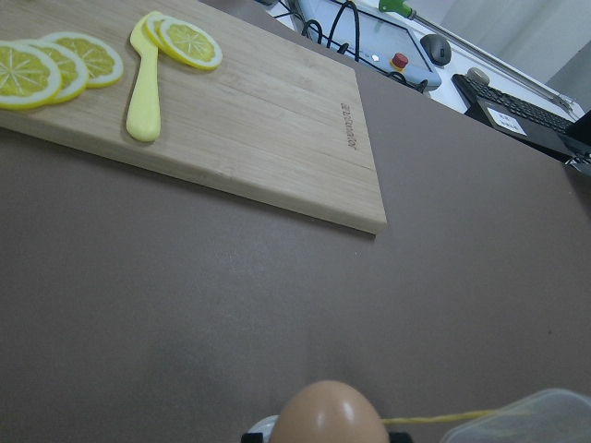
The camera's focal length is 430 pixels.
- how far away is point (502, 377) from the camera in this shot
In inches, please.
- 13.1 inches
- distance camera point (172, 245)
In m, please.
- 0.272 metres
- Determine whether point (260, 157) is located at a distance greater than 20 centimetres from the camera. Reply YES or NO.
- YES
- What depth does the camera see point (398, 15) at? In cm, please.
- 106.4 centimetres
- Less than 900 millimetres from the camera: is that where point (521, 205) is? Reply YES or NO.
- YES
